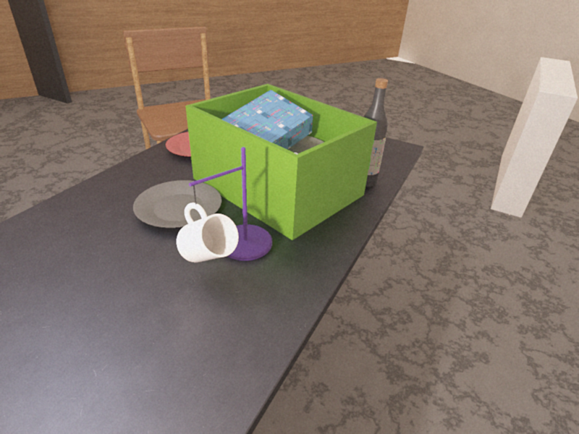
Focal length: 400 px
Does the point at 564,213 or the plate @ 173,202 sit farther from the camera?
the point at 564,213

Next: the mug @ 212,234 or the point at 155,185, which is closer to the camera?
the mug @ 212,234

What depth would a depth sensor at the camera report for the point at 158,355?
68.1 cm

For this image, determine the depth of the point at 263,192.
95.9 cm

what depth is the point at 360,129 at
96.7 cm

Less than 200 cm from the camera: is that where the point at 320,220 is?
yes

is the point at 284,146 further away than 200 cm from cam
no

